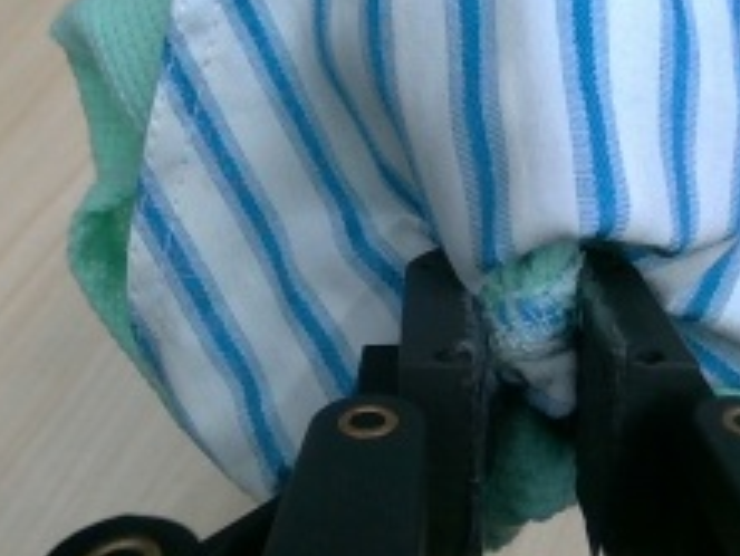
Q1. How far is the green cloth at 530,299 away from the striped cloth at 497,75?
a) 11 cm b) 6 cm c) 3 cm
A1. c)

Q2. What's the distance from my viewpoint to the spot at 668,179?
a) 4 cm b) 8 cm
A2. b)

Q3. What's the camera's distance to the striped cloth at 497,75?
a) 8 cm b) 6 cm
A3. a)

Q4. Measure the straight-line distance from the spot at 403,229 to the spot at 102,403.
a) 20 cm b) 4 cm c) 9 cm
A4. a)

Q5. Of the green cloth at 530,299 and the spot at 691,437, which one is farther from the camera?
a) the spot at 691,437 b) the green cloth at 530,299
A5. b)

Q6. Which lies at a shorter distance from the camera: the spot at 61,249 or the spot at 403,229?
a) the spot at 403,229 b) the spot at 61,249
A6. a)

